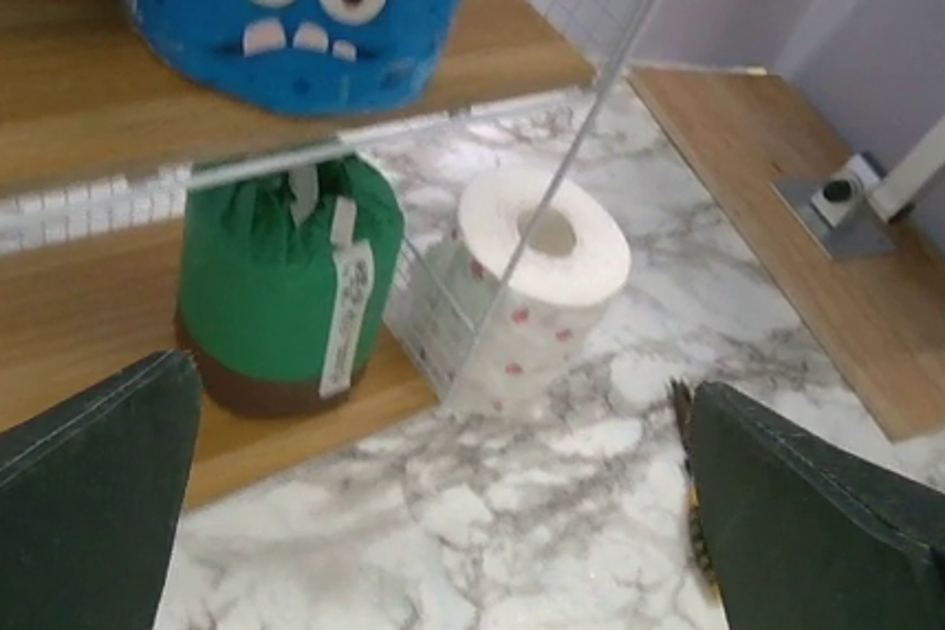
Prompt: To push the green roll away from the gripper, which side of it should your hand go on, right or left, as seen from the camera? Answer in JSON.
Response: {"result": "right"}

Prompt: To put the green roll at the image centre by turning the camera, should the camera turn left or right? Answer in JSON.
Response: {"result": "left"}

